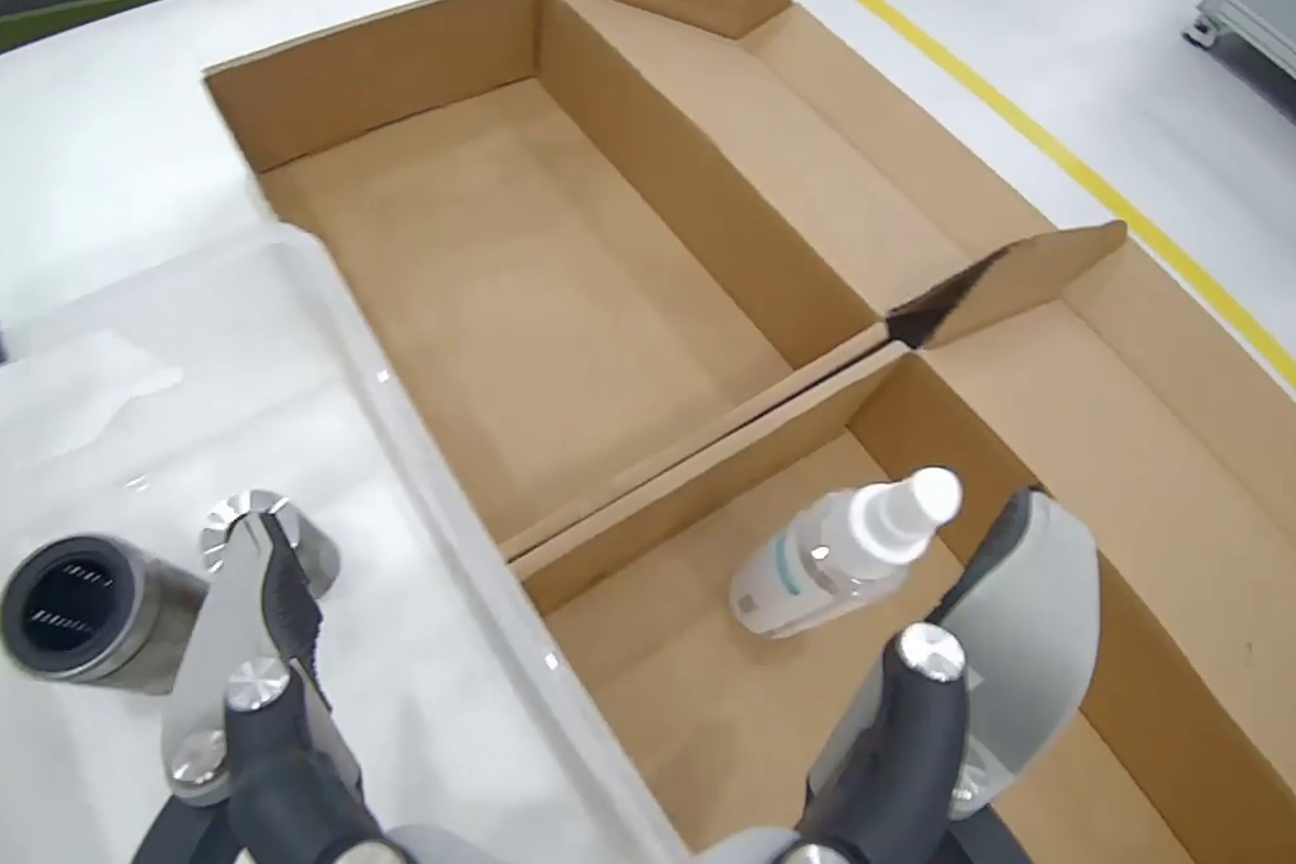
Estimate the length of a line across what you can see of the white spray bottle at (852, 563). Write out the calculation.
Actual span ~ 4.0 cm
Edges: (824, 495), (869, 603)
Span in the image = sqrt((869 - 824)**2 + (603 - 495)**2) = 117 px
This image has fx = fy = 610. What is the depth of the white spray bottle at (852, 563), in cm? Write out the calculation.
Depth = focal length * actual span / span in the image = 610 * 4.0 / 117 = 20.9 cm
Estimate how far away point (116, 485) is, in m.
0.285
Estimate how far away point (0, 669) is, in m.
0.247
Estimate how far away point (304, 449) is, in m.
0.301
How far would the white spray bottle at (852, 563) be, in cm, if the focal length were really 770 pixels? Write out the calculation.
Depth = focal length * actual span / span in the image = 770 * 4.0 / 117 = 26.3 cm
